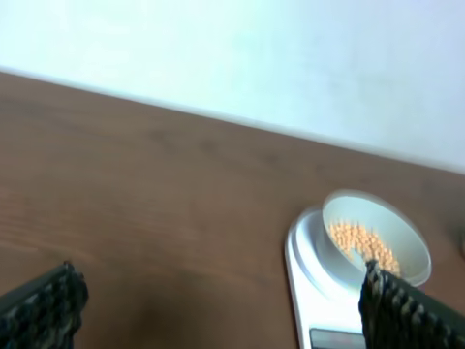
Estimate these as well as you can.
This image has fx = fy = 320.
How far does the camera sit from the scale at (325, 301)? Give it in centimeters. A rough figure will do. Format: JSON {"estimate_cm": 32}
which way to nudge the arm for the bowl at (352, 206), left or right
Format: JSON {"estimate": "right"}
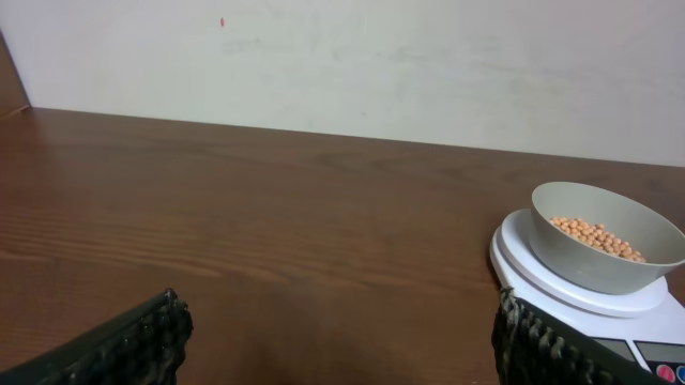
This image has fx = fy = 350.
How far does the camera sit from the bowl at (605, 273)? Give it in centimeters. A rough figure will do. Format: JSON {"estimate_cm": 26}
which way to nudge the arm for the bowl at (605, 273), left or right
Format: JSON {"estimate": "right"}
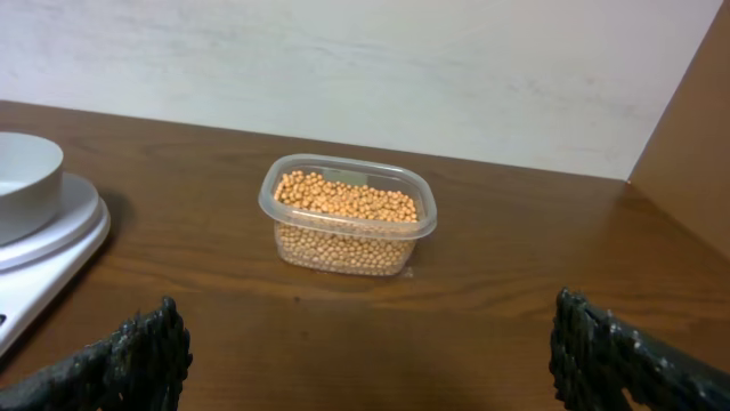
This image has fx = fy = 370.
How far does the camera sit from the white scale at (43, 257)? Give it in centimeters. A rough figure will do. Format: JSON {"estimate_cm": 28}
which way to nudge the arm for the white scale at (43, 257), left or right
Format: JSON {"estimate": "left"}
